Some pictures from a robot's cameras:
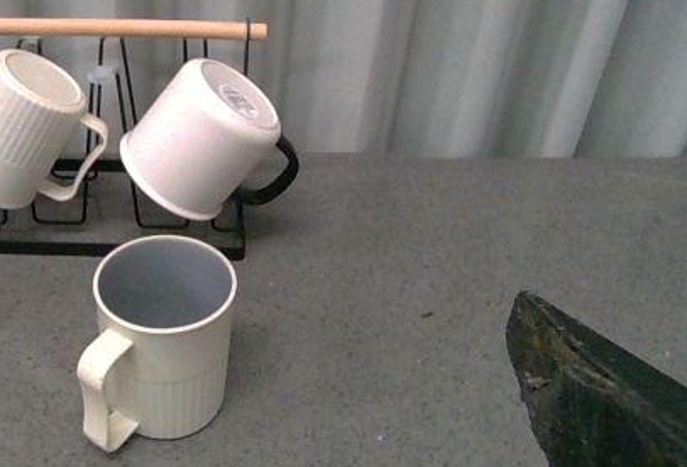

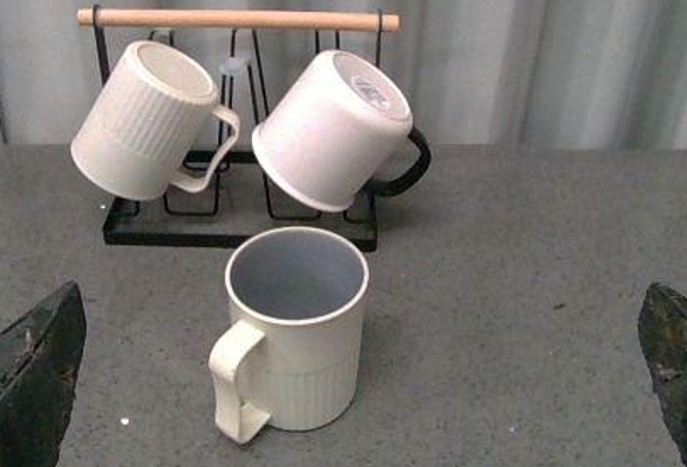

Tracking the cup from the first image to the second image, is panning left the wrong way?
Yes.
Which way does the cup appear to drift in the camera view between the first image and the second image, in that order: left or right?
Right.
